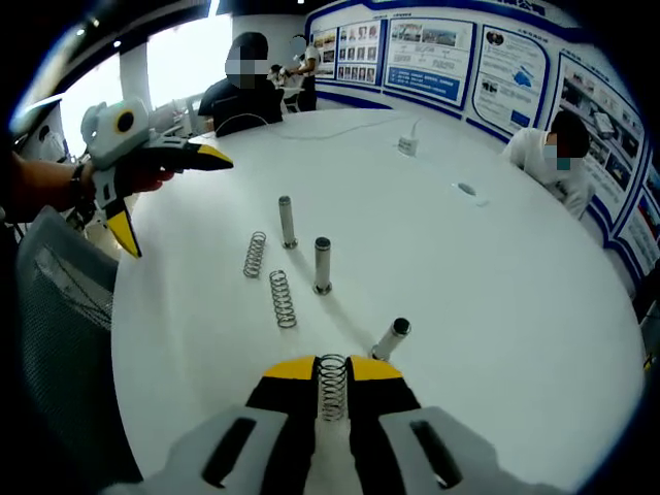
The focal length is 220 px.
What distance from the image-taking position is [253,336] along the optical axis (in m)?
0.161

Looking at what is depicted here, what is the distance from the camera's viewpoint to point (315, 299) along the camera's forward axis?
0.189 metres

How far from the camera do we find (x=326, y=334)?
168 mm

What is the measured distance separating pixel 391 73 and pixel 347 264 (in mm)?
2997

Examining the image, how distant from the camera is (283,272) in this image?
0.641ft

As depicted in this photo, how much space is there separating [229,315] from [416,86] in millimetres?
2798

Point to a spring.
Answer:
(332, 390)

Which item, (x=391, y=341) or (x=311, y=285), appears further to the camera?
(x=311, y=285)

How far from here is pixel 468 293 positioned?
0.198m

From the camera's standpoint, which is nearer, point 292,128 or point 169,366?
point 169,366

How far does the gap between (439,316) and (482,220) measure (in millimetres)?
214

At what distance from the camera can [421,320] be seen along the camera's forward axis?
7.02 inches

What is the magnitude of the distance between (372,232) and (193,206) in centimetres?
26.9

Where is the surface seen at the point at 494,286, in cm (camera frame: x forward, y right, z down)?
(20.4, 19.0, 3.8)

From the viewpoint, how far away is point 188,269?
0.201 meters

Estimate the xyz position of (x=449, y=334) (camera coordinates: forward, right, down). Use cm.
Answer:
(16.8, 10.5, 7.3)

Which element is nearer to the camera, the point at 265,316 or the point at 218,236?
the point at 265,316

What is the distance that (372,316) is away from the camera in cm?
18.0
